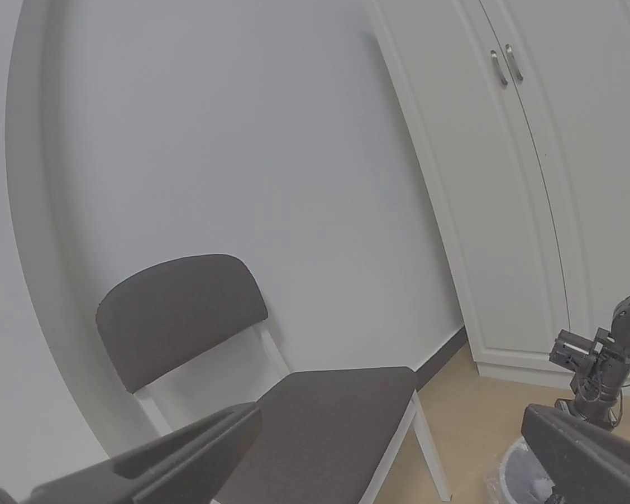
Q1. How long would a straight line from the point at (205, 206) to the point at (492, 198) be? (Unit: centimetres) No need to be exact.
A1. Estimated: 82 cm.

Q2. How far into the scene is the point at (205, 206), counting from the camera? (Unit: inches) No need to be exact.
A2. That's 31 in.

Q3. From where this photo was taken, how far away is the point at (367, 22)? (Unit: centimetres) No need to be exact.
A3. 118 cm from the camera.

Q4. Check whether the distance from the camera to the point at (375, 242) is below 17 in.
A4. No.

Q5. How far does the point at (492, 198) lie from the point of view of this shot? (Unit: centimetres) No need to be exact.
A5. Looks like 75 cm.

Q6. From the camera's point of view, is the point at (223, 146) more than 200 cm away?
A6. No.

